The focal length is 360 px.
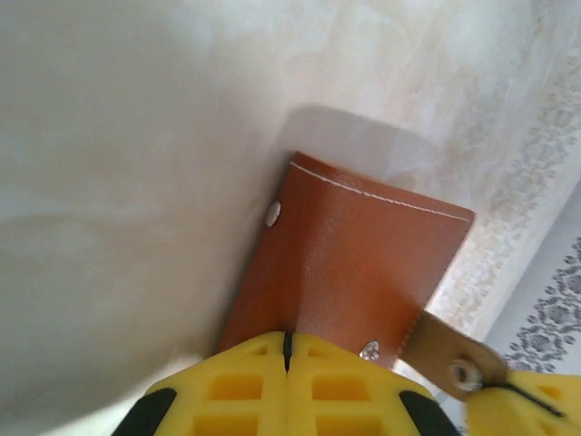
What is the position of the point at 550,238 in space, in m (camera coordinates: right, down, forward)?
(0.446, 0.029, 0.591)

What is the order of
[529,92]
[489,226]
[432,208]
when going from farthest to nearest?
[489,226] > [529,92] > [432,208]

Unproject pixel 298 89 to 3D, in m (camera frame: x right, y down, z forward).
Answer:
(0.003, -0.028, 0.076)

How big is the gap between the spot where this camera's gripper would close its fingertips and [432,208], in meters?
0.06

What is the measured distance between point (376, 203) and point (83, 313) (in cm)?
6.7

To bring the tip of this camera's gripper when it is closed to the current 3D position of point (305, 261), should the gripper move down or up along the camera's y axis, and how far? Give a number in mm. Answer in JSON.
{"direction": "up", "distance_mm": 25}

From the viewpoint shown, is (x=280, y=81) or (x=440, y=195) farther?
(x=440, y=195)

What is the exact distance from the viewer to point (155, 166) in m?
0.06

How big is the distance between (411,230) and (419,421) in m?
0.06

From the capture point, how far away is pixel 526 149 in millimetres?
234

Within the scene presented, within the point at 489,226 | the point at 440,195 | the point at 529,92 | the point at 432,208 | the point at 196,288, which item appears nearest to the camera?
the point at 196,288

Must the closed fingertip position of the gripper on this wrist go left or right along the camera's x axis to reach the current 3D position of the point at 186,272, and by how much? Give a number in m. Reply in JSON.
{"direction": "left", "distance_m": 0.022}

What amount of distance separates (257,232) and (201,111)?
0.113 ft

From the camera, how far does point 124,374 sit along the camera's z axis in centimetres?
7.8

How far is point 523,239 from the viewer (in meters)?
0.41

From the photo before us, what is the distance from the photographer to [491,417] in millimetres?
98

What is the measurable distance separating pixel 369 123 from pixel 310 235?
4.0cm

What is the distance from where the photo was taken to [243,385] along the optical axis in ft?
0.23

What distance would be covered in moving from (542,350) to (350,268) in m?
0.69

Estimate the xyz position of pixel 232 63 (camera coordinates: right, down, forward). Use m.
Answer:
(-0.009, -0.028, 0.063)

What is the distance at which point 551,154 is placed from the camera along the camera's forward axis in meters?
0.30

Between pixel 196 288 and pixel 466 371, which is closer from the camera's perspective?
pixel 196 288

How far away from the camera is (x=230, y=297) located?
92 millimetres

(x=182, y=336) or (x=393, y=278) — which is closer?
(x=182, y=336)

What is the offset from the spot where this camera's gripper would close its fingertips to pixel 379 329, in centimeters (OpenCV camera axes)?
(3.1, 0.2, 2.6)

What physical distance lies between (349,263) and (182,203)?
0.05 meters

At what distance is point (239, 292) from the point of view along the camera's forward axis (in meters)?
0.09
